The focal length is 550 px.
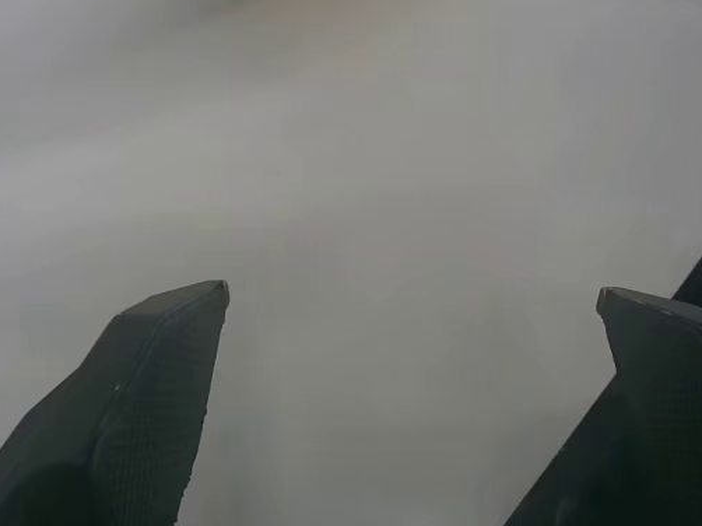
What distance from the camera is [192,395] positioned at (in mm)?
82

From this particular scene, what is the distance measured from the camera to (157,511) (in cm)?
7.1

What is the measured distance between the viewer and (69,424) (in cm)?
6.0

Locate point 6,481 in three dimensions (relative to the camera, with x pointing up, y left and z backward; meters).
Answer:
(-0.022, 0.035, -0.056)

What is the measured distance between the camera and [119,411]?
0.203 feet

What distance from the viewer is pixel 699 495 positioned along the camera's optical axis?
6.8 centimetres

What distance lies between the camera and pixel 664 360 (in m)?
0.075

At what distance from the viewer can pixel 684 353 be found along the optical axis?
70 mm

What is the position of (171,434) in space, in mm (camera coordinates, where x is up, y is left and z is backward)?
(-23, 24, -74)

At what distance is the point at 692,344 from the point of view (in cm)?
6.9

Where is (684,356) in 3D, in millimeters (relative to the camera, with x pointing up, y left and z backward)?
(-12, -44, -70)

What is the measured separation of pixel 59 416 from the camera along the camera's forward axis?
6.1 cm
